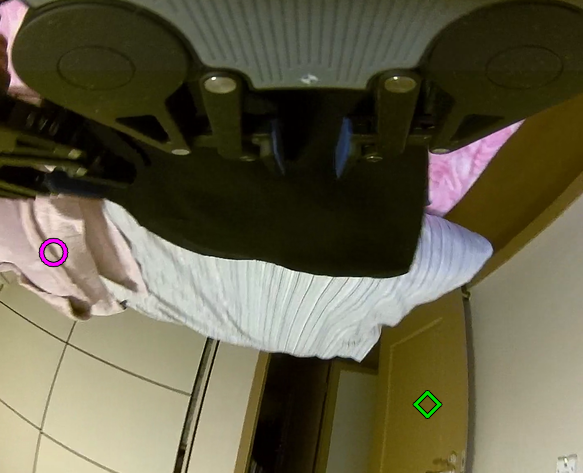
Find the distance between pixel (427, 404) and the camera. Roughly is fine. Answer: Maybe 120 centimetres.
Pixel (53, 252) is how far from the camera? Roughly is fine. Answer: It's about 37 centimetres away.
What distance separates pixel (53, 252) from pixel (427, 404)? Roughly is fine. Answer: I get 152 centimetres.
